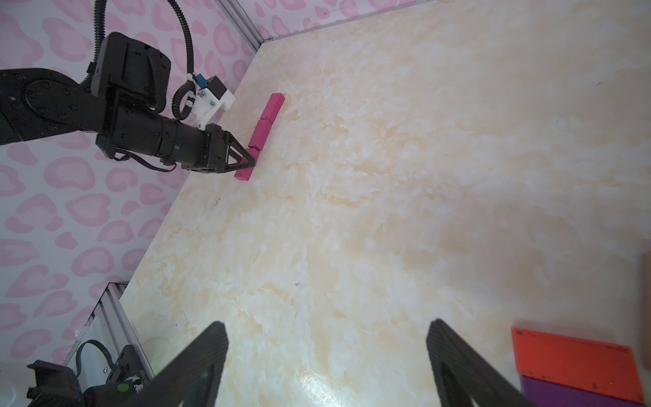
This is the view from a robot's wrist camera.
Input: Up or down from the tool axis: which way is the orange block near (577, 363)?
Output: It's down in the gripper's frame.
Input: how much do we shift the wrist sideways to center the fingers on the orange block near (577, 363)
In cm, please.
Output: 18 cm to the right, approximately.
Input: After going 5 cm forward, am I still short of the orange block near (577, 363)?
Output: no
